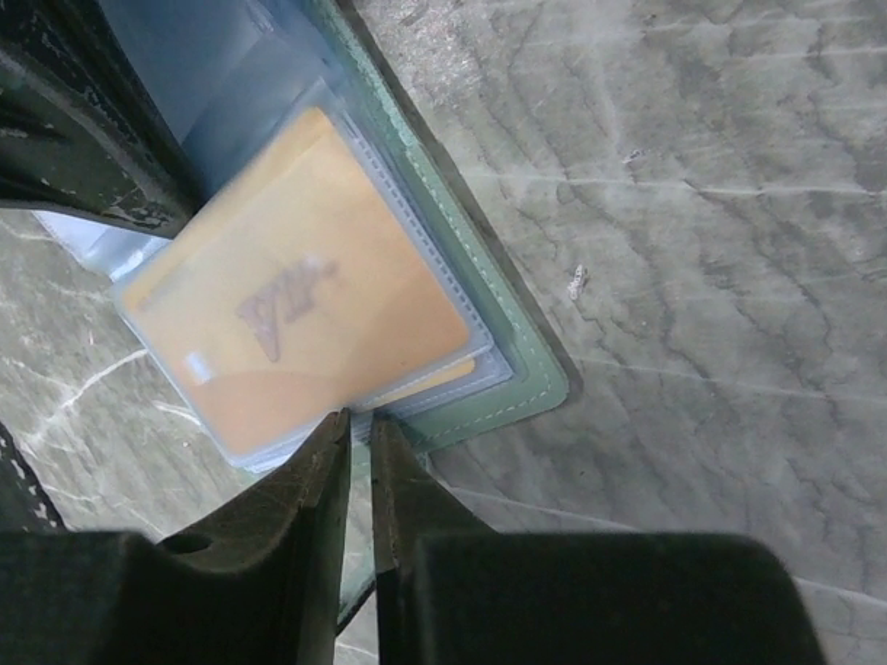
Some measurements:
1. How far is the tan credit card at x=288, y=309 displaced sideways from the gripper fingers, in mm?
Left 16 millimeters.
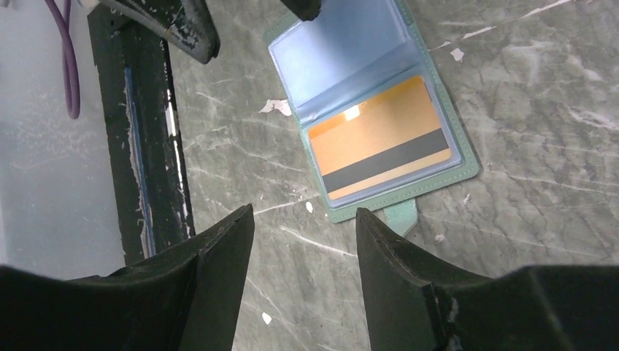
2. How far is the tan credit card at x=379, y=142 displaced sideways from the gripper fingers?
[1] right 47 millimeters
[2] left 47 millimeters
1
